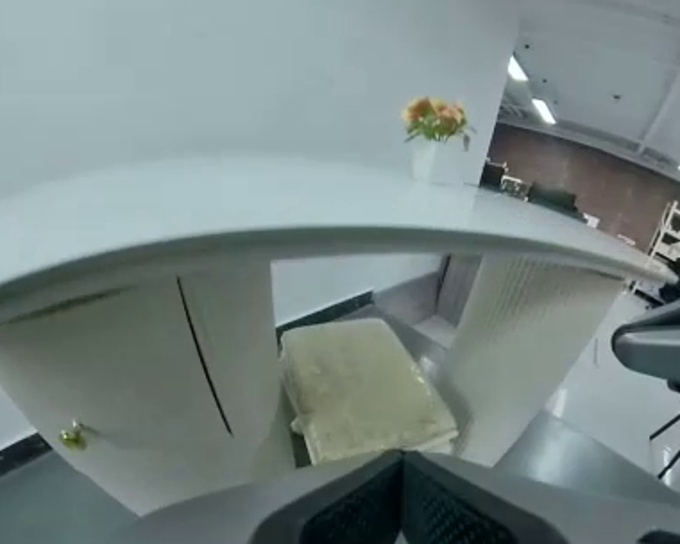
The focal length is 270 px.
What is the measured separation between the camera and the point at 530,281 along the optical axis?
0.369 meters

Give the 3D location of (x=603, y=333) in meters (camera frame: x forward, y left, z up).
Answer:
(1.951, -2.731, -0.536)

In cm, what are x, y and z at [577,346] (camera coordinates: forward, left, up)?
(36.6, -43.3, -12.2)

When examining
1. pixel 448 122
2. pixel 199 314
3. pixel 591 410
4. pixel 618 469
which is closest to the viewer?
pixel 199 314

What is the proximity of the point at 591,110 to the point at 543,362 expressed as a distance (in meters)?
5.446

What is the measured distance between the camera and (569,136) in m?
4.188

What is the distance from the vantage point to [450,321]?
6.368 feet

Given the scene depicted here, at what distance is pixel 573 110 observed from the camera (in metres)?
3.480

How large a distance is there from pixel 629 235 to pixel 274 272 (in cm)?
630.1

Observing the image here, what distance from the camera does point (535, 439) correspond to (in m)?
0.705

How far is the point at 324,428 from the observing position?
1.339ft

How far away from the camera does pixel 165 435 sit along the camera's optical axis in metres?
0.247

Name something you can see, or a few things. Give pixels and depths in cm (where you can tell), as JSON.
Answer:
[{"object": "cream cushioned stool", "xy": [358, 387], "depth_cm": 47.3}, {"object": "white curved bench", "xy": [179, 251]}]

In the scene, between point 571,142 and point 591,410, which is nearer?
point 591,410

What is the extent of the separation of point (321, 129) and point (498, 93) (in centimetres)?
150.8

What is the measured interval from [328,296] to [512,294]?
925 millimetres

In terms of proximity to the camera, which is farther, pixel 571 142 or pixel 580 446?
pixel 571 142

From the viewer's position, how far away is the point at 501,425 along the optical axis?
47.5 centimetres
